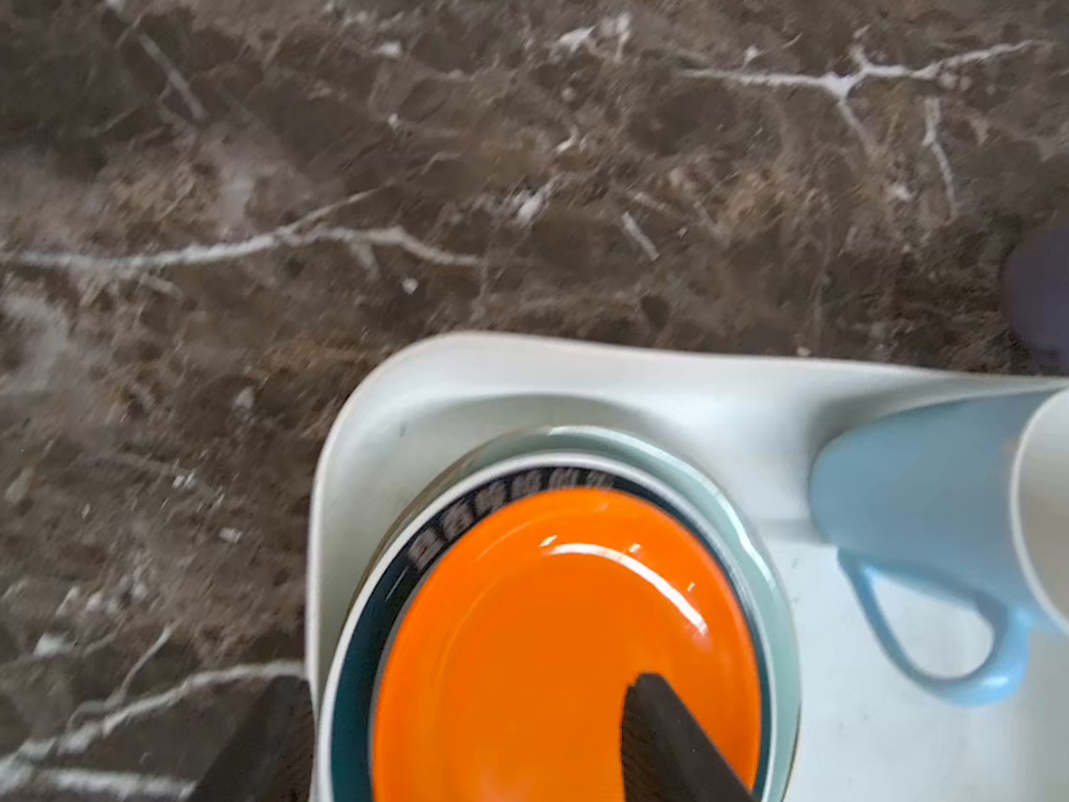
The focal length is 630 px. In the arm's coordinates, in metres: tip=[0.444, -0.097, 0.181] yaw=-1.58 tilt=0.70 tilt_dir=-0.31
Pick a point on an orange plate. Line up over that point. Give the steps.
Orange plate: at (547, 670)
Where the gripper would land: (368, 589)
Offset right in the image ~ 0.066 m
Offset up in the image ~ -0.030 m
Image right, in the arm's axes = (cos(yaw), sin(yaw)) = (cos(-1.58), sin(-1.58)) = (-0.009, -1.000)
Image up, in the arm's axes = (-sin(yaw), cos(yaw)) = (1.000, -0.009)
Move = offset right * image right + offset up * image up = 0.066 * (-0.009, -1.000) + (-0.030) * (1.000, -0.009) = (-0.031, -0.066) m
New position = tip + move = (0.444, -0.097) + (-0.031, -0.066) = (0.413, -0.163) m
Distance to move = sqrt((-0.031)**2 + (-0.066)**2) = 0.073 m
Lined up to begin with (within 0.02 m)? 0.073 >= 0.02, so no
